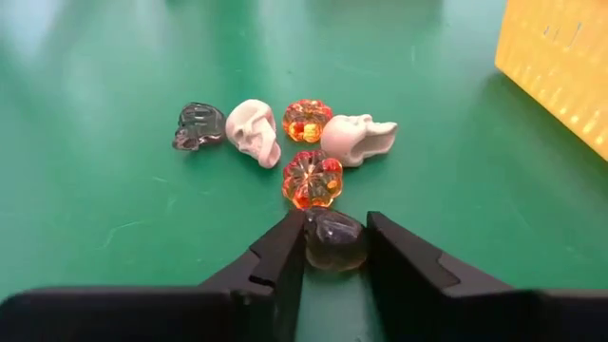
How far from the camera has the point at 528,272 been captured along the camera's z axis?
9.8 centimetres

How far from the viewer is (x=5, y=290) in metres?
0.094

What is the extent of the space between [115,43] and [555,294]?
255 millimetres

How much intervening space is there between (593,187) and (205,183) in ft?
0.499

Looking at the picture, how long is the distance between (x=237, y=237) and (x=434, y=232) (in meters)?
0.068

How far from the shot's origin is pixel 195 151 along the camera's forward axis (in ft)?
0.432

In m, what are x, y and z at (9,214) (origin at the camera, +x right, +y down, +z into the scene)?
(-0.111, 0.016, 0.114)

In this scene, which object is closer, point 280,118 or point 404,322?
point 404,322

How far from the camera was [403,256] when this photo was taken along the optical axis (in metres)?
0.071

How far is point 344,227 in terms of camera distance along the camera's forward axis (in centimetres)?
9.3

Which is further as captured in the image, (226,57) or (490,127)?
(226,57)

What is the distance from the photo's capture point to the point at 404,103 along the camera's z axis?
157mm

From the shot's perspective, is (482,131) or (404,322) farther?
(482,131)

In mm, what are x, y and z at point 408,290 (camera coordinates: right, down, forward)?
(22, 26, 69)

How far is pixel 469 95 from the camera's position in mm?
162

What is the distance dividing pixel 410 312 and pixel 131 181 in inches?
4.44

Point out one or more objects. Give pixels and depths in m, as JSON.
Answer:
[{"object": "dark grey trinket", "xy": [334, 238], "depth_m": 0.091}, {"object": "grey skull", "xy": [198, 125], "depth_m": 0.128}]

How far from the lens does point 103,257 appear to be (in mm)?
102
